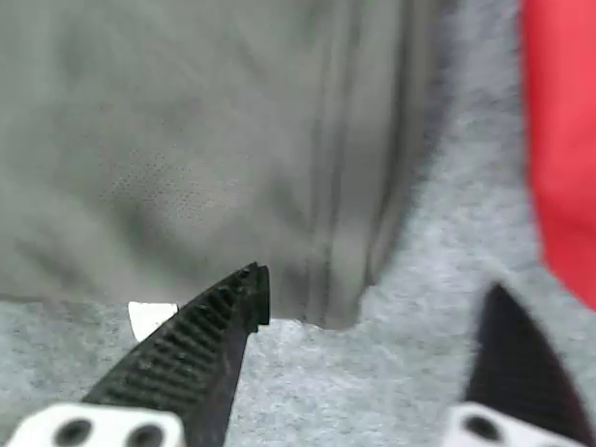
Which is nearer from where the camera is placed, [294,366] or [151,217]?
[151,217]

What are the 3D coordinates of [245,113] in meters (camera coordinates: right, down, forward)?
(-0.017, -0.036, 0.143)

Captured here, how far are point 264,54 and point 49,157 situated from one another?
0.273 ft

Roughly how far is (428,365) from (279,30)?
0.140m

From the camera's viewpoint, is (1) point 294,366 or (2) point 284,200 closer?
(2) point 284,200

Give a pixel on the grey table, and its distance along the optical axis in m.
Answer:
(376, 389), 0.190 m

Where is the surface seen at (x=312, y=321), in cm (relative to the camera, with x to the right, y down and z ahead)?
(0.6, 4.0, 17.8)

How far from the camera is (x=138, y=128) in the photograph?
0.145 meters

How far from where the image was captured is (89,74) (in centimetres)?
14.0

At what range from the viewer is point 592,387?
0.182 metres

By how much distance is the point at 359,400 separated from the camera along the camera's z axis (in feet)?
0.638

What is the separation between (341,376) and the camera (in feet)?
0.622

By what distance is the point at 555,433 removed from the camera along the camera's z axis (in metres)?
0.075

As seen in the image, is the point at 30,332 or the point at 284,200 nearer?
the point at 284,200

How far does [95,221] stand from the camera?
6.17 inches

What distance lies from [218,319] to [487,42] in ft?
0.368

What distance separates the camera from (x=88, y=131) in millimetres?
147

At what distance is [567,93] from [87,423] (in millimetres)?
137
